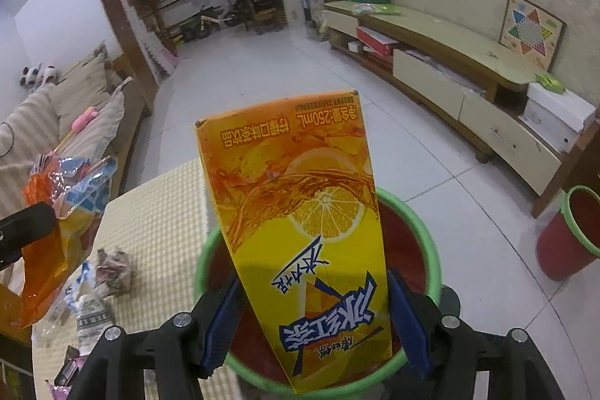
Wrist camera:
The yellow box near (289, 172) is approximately 6 cm in width.
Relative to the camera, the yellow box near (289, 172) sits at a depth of 8 cm.
